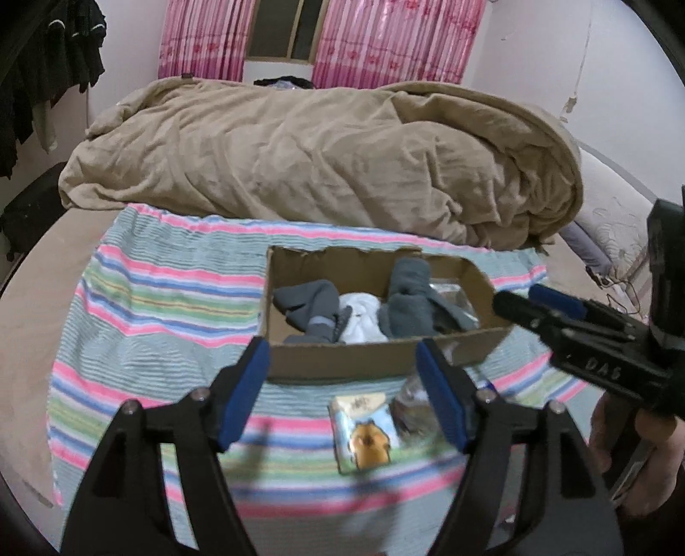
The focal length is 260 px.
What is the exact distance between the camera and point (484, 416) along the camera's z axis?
0.066 meters

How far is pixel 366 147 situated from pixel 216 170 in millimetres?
245

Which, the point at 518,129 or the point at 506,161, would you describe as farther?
the point at 506,161

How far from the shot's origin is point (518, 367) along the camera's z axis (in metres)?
0.276

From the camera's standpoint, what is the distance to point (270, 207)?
401mm

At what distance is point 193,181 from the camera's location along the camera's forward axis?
362 millimetres

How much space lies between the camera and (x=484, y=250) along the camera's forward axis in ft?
1.494

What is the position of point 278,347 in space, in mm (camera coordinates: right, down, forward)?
(-45, 50, 179)

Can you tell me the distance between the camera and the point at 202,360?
215 millimetres

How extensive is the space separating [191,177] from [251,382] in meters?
0.397

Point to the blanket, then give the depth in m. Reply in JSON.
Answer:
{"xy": [321, 167], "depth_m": 0.388}

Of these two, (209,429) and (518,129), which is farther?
(518,129)

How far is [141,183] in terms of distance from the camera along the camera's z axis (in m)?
0.351

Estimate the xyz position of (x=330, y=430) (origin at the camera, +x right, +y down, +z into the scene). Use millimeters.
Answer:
(-9, 129, 194)

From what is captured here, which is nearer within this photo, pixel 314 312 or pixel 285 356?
pixel 285 356

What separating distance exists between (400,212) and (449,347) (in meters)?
0.255

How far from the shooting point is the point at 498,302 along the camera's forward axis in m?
0.153

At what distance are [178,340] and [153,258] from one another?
12.2 centimetres
